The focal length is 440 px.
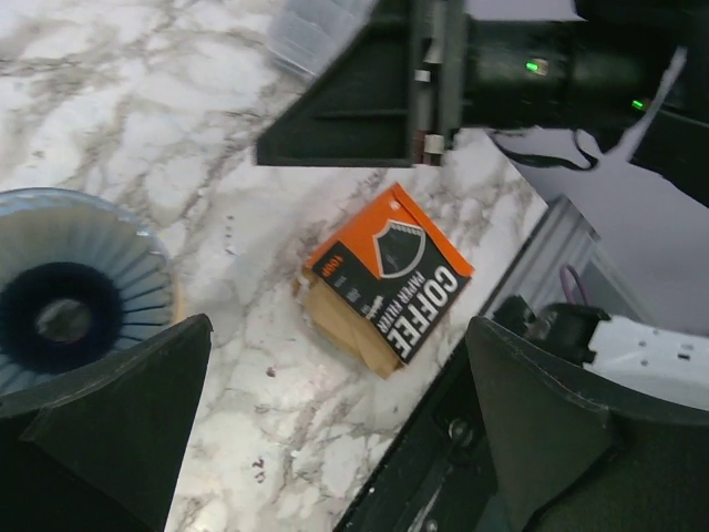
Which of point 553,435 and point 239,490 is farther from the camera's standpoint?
point 239,490

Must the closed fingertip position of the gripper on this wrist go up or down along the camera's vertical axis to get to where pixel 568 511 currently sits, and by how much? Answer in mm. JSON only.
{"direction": "down", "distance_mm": 26}

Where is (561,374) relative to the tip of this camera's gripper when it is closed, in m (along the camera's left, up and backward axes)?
(-0.050, -0.003, 0.057)

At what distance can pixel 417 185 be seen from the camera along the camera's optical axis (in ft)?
1.79

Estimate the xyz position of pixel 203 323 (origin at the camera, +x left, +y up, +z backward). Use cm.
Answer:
(5.1, -1.7, -14.4)

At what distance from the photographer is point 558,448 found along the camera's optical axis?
0.08 m

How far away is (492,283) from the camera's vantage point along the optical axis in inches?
21.89

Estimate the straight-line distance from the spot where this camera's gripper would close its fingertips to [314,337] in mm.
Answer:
292

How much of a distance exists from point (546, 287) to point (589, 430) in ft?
1.86

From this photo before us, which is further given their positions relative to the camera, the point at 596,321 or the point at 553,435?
the point at 596,321

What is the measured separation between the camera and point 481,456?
475mm

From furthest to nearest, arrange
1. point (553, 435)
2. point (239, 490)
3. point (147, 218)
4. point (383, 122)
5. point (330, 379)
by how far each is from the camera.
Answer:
point (330, 379) > point (147, 218) > point (239, 490) > point (383, 122) > point (553, 435)

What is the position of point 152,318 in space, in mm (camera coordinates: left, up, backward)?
(101, -23, -212)

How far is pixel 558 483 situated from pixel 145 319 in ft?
0.65

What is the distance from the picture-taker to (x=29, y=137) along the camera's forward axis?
37.0 cm

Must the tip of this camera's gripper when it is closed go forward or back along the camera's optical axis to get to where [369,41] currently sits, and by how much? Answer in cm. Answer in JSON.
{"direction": "forward", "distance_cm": 4.5}

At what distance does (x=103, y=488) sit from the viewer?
0.09 meters

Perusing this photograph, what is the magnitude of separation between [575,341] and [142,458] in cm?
37.4

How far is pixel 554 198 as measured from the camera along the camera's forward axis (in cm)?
65.4

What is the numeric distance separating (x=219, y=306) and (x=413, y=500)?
273 mm

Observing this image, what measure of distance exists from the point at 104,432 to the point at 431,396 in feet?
1.39

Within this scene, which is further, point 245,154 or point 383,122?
point 245,154

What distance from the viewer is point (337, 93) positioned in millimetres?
203

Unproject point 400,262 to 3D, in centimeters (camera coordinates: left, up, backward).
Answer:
(-4.2, 0.9, -43.5)

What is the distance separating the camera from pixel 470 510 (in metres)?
0.46

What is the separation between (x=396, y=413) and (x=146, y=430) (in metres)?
0.38

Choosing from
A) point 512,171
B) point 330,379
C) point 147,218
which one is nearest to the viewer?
point 147,218
